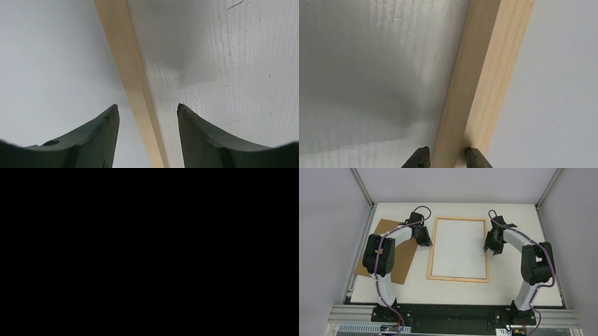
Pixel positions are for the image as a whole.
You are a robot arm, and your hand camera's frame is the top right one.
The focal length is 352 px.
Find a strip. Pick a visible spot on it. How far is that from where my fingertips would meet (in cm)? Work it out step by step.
Where the fingertips would meet: pixel (446, 154), depth ≈ 14.9 cm
Strip: pixel (508, 12), depth ≈ 13.0 cm
Ahead = object depth - fingertip depth = 13.0 - 14.9 = -1.9 cm
Right of the fingertips ≈ 2.3 cm
Down from the fingertips ≈ -5.5 cm
Distance = √(ahead² + right² + down²) = √((-1.9)² + 2.3² + (-5.5)²) = 6.3 cm
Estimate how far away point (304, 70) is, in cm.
12.0
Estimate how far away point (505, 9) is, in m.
0.129
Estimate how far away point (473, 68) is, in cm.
13.9
